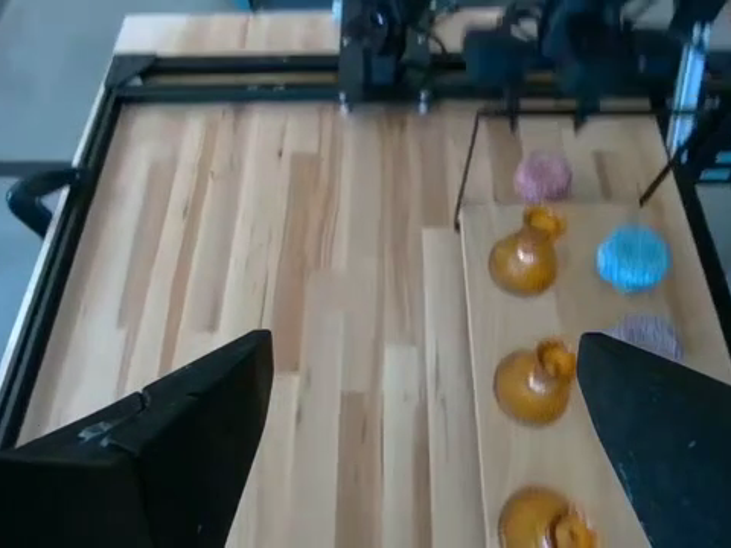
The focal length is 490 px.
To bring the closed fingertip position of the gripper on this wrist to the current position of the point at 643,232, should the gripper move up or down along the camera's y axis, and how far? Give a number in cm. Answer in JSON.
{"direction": "up", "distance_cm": 6.1}

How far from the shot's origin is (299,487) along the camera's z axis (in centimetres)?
46.2

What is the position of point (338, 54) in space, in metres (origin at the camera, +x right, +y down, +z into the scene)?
(-0.037, -0.312, 0.701)

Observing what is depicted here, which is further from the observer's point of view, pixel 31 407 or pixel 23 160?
pixel 23 160

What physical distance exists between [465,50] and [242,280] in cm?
33.6

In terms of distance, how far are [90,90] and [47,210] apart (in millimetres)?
1625

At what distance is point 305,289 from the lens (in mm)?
557

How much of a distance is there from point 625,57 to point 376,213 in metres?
0.303

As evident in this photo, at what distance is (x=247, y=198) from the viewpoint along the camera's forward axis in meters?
0.617

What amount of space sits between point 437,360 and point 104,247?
41.1cm

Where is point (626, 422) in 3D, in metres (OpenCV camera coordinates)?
(0.048, 0.027, 0.088)

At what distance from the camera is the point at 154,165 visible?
0.647 metres

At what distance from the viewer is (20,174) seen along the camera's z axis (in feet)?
5.793

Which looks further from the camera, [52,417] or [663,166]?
[663,166]

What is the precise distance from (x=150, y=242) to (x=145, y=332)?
115 millimetres

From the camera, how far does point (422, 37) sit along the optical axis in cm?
65.9

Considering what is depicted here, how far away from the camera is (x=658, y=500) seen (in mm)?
80

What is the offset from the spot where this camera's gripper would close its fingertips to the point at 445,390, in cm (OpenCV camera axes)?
(6.7, 9.8, 38.9)

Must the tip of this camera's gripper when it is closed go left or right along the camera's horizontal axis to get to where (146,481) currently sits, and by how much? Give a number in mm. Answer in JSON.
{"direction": "left", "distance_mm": 41}

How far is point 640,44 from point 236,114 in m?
0.492

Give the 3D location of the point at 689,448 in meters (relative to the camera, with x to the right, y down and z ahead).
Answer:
(0.049, 0.027, 0.072)

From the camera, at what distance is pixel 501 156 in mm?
631

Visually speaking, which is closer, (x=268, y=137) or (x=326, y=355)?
(x=326, y=355)

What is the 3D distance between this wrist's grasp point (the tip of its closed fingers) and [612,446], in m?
0.040

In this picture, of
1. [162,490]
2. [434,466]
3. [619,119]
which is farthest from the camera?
[619,119]

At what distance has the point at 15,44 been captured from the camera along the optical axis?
2.091m

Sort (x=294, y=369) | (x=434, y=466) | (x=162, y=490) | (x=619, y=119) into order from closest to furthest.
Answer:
1. (x=162, y=490)
2. (x=434, y=466)
3. (x=294, y=369)
4. (x=619, y=119)
